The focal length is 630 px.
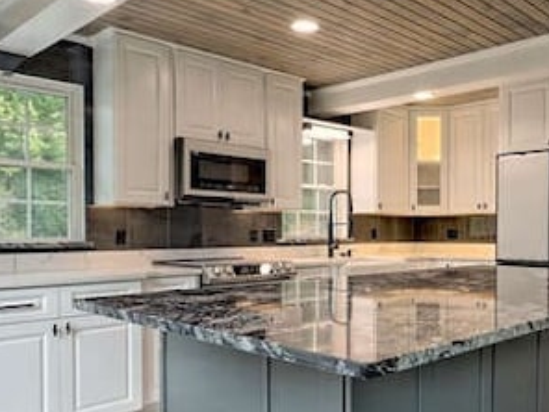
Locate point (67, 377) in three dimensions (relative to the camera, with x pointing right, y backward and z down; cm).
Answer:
(-107, -330, 90)

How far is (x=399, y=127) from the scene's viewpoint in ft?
19.4

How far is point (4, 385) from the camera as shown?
3094 mm

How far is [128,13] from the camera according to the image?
3755mm

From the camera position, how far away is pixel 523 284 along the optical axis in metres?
2.63

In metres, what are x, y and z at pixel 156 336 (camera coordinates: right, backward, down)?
(-0.68, -3.71, 0.77)

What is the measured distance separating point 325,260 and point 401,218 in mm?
1693

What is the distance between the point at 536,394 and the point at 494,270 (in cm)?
127

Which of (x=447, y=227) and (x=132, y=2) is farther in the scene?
(x=447, y=227)

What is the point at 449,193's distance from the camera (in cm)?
586

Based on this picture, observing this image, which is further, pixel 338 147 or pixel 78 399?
pixel 338 147

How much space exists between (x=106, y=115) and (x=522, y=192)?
3126 mm

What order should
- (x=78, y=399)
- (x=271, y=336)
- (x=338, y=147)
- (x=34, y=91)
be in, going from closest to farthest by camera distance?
(x=271, y=336) < (x=78, y=399) < (x=34, y=91) < (x=338, y=147)

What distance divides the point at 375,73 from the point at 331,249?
5.02 feet

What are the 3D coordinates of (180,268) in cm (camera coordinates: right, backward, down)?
(-56, -383, 38)

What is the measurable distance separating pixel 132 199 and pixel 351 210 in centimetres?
231

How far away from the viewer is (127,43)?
159 inches

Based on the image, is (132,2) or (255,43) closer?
(132,2)

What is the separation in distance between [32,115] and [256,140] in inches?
60.6

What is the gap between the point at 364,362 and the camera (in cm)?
114

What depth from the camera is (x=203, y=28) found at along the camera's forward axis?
398 centimetres

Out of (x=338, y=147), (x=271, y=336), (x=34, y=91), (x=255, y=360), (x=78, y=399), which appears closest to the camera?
(x=271, y=336)

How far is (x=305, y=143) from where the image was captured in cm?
555
